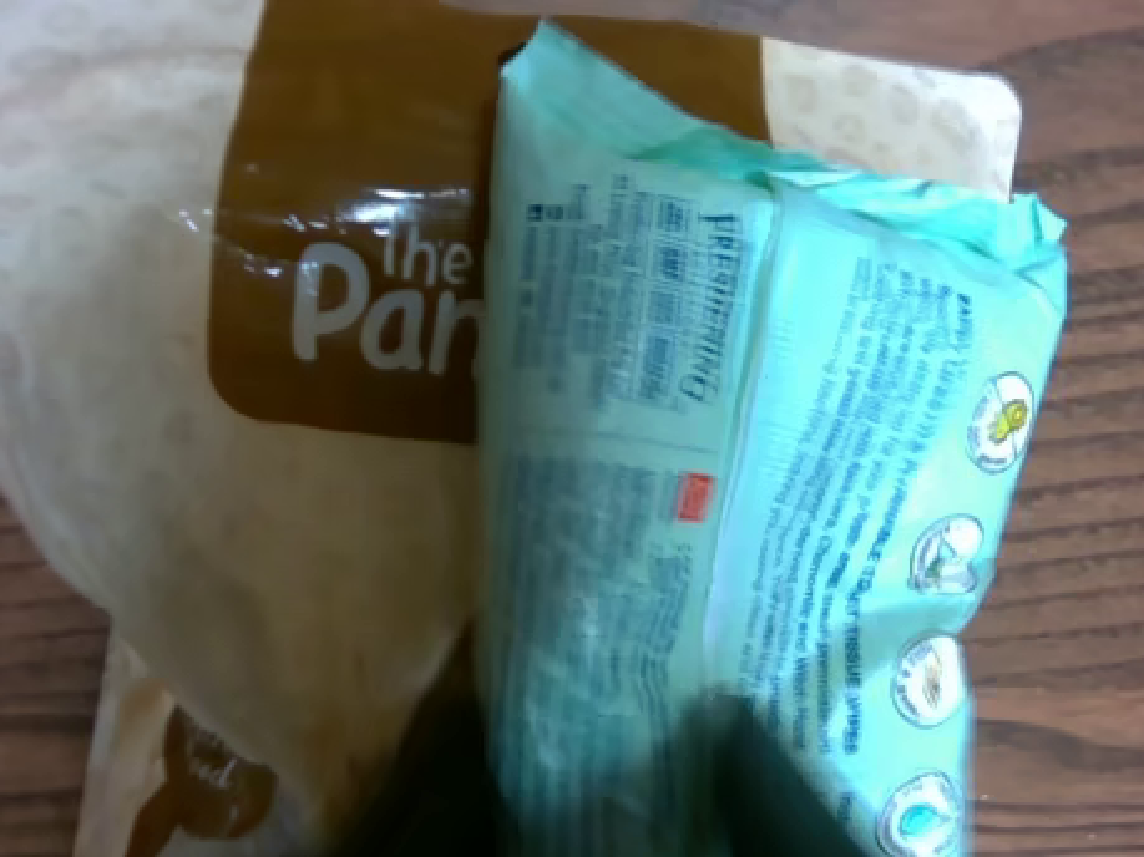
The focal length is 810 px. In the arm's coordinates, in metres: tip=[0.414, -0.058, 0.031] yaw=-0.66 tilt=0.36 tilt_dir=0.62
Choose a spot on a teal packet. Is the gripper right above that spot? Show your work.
Teal packet: at (778, 315)
Spot straight below the gripper: (593, 737)
Error right in the image ≈ 0.017 m
Error up in the image ≈ 0.048 m
Image right, in the arm's axes = (cos(yaw), sin(yaw)) = (cos(-0.66), sin(-0.66)) = (0.790, -0.613)
Image up, in the arm's axes = (-sin(yaw), cos(yaw)) = (0.613, 0.790)
Move = error right × image right + error up × image up = 0.017 × (0.790, -0.613) + 0.048 × (0.613, 0.790) = (0.043, 0.027) m
Target = tip + move = (0.414, -0.058) + (0.043, 0.027) = (0.457, -0.031) m
Distance to move = √(0.043² + 0.027²) = 0.051 m
Lined up (within 0.02 m)? 0.051 ≥ 0.02, so no
